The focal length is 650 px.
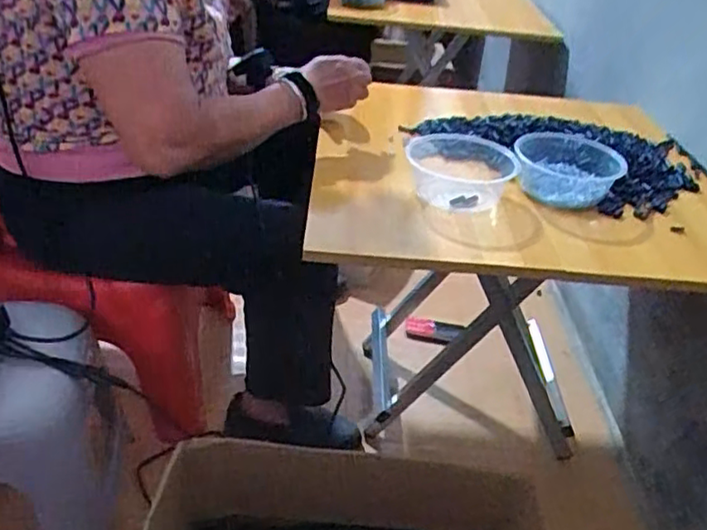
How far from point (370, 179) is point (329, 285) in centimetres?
18.4

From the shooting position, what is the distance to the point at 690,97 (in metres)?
1.062

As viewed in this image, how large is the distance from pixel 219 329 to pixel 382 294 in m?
0.405

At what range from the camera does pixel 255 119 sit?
90.3cm

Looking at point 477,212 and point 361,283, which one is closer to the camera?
point 477,212

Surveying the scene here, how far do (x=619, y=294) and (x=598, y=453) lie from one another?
309 millimetres

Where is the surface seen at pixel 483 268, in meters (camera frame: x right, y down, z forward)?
(0.151, 0.004, 0.758)

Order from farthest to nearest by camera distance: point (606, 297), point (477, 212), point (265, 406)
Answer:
point (606, 297) > point (265, 406) > point (477, 212)

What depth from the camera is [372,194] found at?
0.900 metres

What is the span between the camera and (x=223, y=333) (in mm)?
1395

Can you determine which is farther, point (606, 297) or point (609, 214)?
point (606, 297)

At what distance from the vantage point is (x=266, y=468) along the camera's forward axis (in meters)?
0.915

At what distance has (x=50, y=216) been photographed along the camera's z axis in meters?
1.021

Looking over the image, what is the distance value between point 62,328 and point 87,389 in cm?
9.5

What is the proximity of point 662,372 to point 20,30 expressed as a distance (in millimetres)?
1101

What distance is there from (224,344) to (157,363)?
0.310 meters

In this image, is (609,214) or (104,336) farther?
(104,336)

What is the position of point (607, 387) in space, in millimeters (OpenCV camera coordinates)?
(512, 247, 1322)

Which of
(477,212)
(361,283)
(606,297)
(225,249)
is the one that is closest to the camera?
(477,212)

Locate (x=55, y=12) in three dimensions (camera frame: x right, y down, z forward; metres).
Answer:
(-0.391, -0.332, 0.859)

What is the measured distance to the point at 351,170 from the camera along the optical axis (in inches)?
36.70

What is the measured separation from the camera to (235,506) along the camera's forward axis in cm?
94.5

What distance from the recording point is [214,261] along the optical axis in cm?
99.1
